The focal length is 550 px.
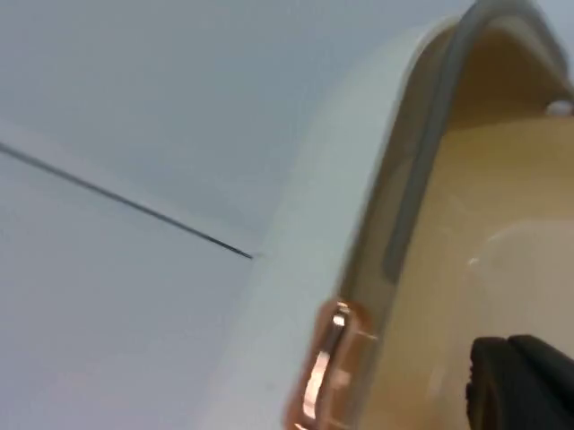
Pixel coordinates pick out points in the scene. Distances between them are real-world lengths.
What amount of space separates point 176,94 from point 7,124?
0.108 meters

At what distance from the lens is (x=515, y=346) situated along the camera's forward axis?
11.2cm

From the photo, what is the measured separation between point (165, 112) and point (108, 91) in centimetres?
4.1

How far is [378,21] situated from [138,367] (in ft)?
1.128

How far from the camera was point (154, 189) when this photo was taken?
0.397 m

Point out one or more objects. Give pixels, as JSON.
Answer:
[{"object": "orange hinge clip", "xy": [327, 359]}]

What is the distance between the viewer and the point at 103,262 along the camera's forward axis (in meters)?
0.391

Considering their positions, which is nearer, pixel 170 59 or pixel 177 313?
pixel 170 59

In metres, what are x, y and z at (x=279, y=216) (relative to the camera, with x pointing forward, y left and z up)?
(0.472, 0.010, 0.007)

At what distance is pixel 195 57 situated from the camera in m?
0.382

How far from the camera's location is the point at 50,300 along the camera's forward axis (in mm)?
377

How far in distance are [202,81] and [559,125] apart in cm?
23.3

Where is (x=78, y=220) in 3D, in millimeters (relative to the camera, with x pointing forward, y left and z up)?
(373, 143, 3)

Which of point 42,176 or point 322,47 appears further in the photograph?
point 322,47

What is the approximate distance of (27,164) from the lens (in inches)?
13.55

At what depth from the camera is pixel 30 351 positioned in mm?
380

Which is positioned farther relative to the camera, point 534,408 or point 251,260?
point 251,260

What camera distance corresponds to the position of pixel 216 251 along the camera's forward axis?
0.446 m
